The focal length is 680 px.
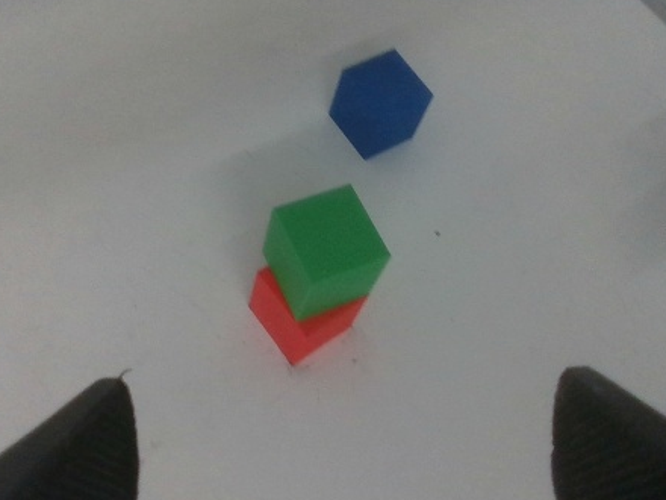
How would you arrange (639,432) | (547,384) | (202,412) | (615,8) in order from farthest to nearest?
(615,8) → (547,384) → (202,412) → (639,432)

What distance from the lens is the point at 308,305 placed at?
386 millimetres

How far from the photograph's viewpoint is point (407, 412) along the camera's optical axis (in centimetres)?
45.0

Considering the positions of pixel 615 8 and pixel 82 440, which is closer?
pixel 82 440

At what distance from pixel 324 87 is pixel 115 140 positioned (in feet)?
0.588

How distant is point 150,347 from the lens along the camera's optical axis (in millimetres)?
438

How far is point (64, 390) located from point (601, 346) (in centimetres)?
37.0

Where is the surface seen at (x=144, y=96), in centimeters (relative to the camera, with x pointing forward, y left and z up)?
(55.1, 15.2, 12.4)

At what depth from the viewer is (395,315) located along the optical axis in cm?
48.5

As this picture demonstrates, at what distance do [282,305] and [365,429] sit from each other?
0.101 metres

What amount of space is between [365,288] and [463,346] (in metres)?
0.114

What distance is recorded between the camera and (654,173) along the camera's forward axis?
1.942ft

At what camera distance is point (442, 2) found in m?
0.662

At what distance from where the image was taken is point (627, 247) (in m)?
0.551

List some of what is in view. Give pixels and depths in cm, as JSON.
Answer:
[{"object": "red cube", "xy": [292, 325], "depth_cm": 41.4}, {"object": "green cube", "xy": [323, 247], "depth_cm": 37.0}, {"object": "blue cube", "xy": [380, 102], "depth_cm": 51.2}]

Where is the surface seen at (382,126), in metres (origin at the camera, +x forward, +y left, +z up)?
(0.518, -0.037, 0.093)

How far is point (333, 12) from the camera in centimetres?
63.2

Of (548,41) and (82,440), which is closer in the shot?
(82,440)
